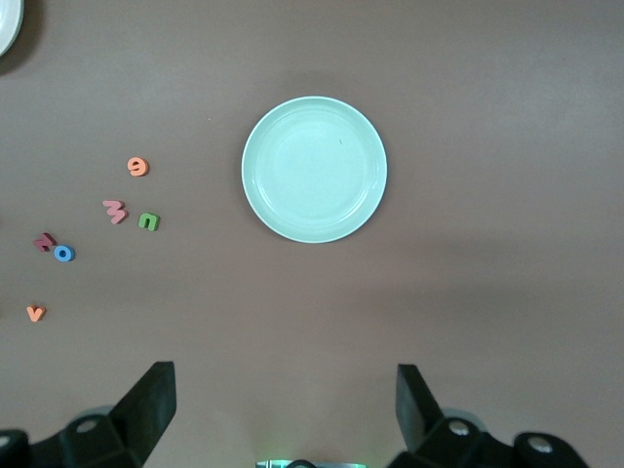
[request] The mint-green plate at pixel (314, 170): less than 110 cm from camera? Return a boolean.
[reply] True
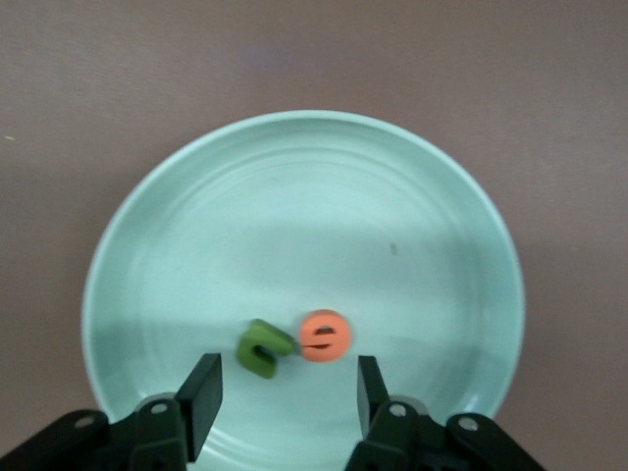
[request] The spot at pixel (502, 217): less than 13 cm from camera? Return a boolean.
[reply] False
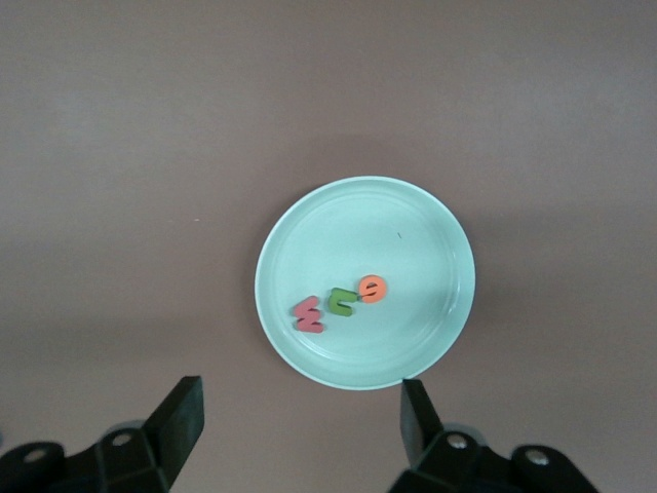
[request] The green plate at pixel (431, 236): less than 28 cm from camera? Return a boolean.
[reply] False
